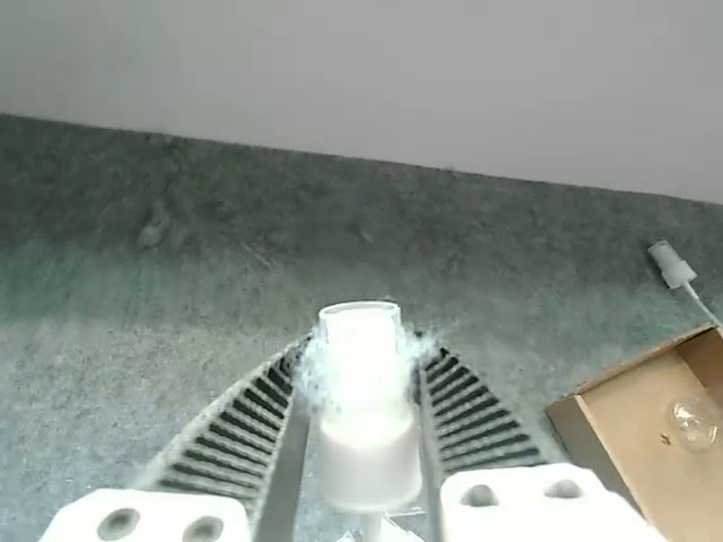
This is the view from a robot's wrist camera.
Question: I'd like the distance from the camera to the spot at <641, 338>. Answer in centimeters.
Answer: 42.0cm

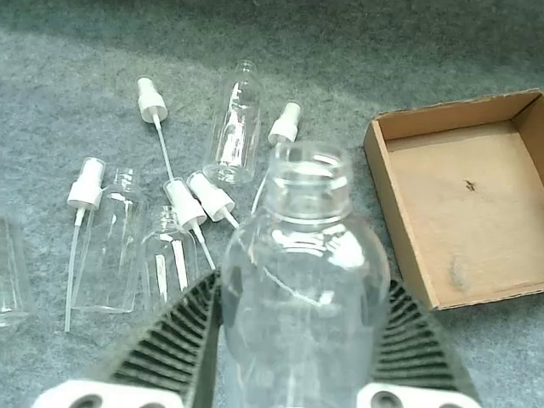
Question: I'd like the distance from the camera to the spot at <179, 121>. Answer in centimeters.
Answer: 35.3cm

